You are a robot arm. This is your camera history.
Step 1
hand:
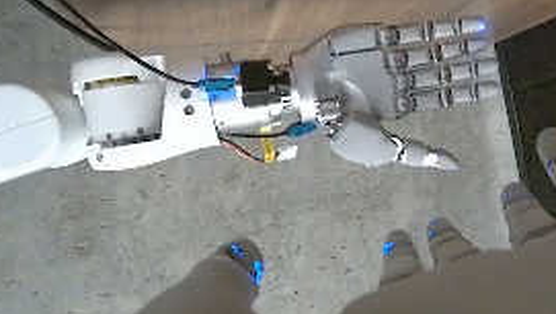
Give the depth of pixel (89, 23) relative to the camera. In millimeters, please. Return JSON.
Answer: {"value_mm": 565}
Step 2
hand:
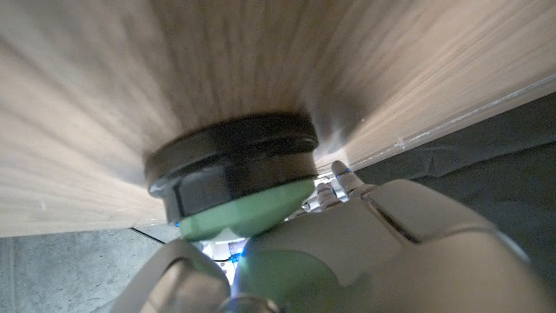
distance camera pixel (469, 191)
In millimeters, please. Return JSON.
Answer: {"value_mm": 496}
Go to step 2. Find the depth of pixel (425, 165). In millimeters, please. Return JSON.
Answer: {"value_mm": 581}
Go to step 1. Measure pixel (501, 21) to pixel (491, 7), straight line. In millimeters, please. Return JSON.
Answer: {"value_mm": 121}
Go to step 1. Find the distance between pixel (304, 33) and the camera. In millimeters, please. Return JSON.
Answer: {"value_mm": 709}
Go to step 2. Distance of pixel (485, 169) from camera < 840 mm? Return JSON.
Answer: {"value": true}
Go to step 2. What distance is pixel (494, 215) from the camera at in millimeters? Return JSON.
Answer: {"value_mm": 458}
